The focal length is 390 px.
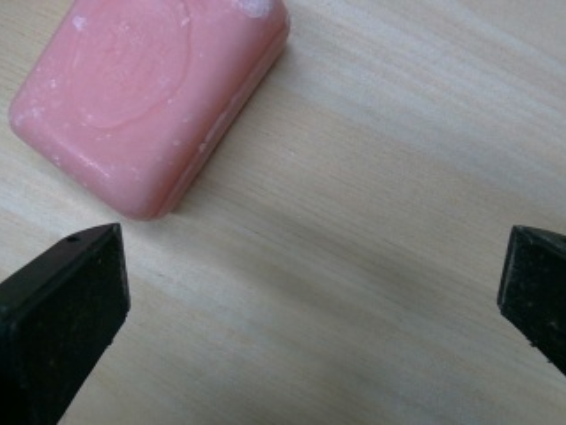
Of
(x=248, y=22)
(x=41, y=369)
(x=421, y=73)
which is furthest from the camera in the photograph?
(x=421, y=73)

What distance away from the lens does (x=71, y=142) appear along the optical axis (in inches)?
4.16

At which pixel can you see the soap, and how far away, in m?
(151,94), 0.104 m

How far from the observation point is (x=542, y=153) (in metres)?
0.123

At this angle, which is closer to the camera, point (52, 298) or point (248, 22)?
point (52, 298)

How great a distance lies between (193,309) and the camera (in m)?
0.133

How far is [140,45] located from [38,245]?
8.3cm

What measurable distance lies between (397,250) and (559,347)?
0.185 ft

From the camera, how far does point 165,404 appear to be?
13.4 cm

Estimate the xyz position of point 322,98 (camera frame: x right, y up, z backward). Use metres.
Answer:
(0.013, 0.038, -0.128)

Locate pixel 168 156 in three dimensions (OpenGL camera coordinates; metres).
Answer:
(-0.031, 0.015, -0.105)

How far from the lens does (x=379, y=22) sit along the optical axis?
0.415 feet

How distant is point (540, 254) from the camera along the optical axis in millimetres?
77

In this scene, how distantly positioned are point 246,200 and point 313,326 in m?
0.048

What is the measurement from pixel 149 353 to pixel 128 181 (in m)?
0.065

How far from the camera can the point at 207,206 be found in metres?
0.132

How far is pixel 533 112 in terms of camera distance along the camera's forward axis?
12.3cm

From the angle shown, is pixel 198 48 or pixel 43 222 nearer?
pixel 198 48
